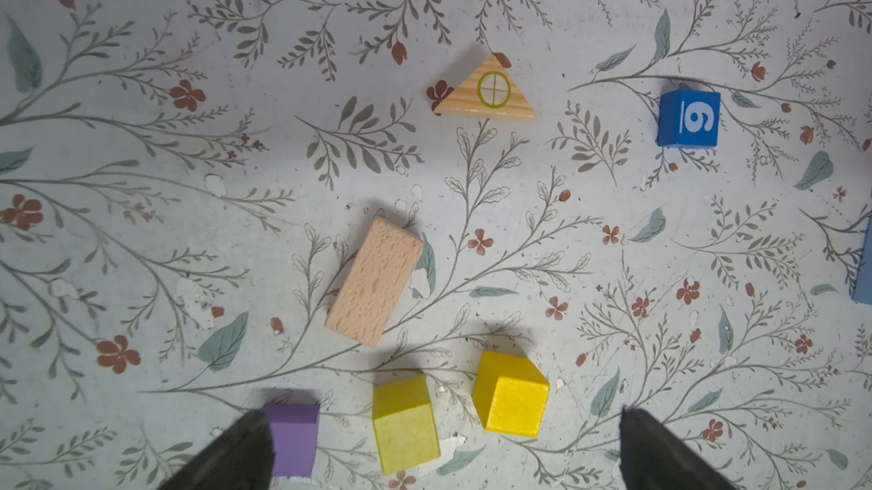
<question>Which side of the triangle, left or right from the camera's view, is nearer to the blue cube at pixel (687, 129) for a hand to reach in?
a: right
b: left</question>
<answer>a</answer>
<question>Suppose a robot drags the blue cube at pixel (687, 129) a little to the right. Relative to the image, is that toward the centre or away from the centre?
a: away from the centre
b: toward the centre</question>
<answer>a</answer>
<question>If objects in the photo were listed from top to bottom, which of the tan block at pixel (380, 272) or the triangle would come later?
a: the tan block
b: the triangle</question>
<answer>a</answer>
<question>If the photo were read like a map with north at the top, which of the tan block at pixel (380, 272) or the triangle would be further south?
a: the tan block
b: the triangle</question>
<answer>a</answer>
